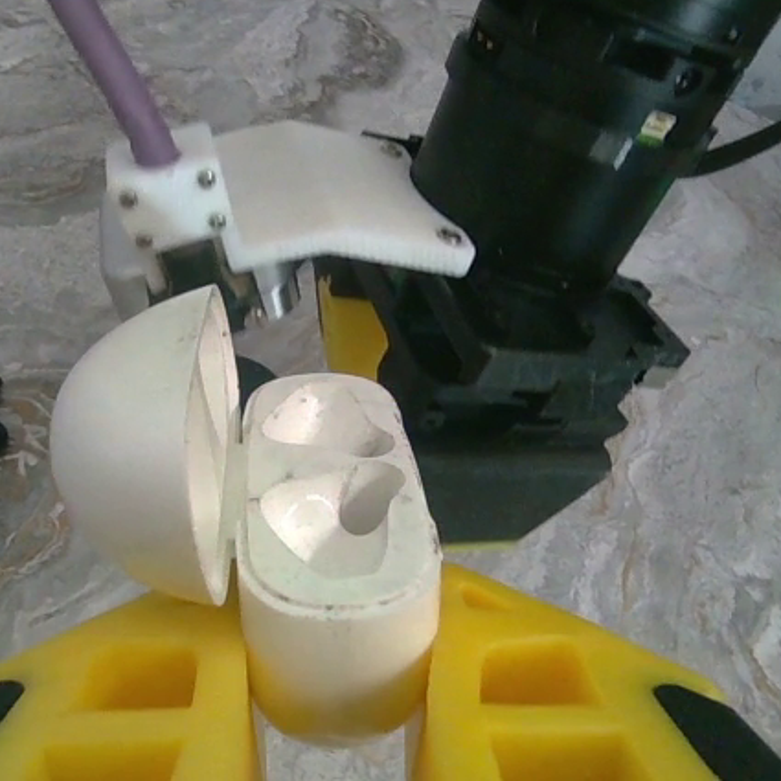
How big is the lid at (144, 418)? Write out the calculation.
Actual size: about 2.9 cm
Opposite edges: (136, 579), (151, 307)
Apparent size = sqrt((151 - 136)^2 + (579 - 307)^2) = 272 px
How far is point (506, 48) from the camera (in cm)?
14.4
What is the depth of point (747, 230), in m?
0.46
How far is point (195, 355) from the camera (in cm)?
7.1
